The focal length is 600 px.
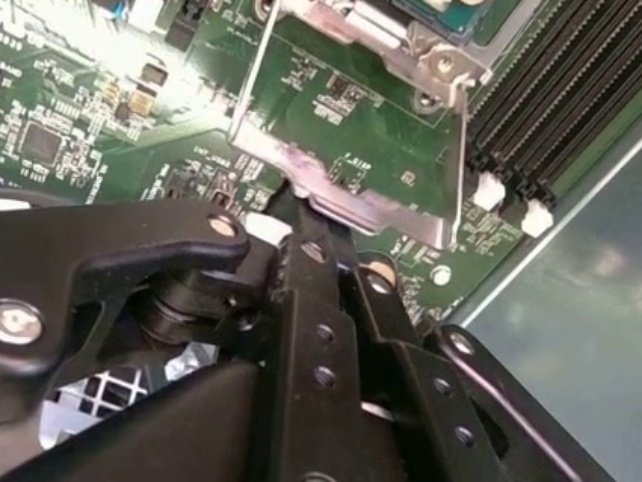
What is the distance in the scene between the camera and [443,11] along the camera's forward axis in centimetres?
16.9

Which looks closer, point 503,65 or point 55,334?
point 55,334

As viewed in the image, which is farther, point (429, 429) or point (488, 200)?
point (488, 200)

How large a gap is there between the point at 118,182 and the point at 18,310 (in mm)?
137

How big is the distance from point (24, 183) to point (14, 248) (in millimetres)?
135

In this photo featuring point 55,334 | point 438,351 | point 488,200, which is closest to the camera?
point 55,334

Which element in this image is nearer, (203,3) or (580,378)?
(203,3)

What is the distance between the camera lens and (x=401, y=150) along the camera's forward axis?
0.650ft

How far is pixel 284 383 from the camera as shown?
7.7 cm

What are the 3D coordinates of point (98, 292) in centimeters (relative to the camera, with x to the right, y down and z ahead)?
(-3.3, 0.8, 8.7)

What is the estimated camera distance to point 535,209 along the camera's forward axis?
7.70 inches

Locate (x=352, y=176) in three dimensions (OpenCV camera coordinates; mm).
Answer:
(10, -22, 202)

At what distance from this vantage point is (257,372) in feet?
0.28

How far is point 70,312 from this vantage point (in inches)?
2.87

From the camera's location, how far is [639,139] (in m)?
0.20

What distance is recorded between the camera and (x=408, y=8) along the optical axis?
168 mm

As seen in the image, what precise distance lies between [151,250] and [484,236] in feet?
0.49

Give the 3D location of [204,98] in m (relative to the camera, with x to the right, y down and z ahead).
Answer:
(-0.036, -0.044, 0.185)

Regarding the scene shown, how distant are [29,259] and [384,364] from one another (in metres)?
0.06

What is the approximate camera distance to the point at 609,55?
0.18 meters

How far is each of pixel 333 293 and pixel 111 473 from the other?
0.207 feet

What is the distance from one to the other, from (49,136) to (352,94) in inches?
3.83

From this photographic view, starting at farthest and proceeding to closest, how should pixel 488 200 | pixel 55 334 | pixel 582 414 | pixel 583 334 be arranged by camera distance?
pixel 582 414
pixel 583 334
pixel 488 200
pixel 55 334
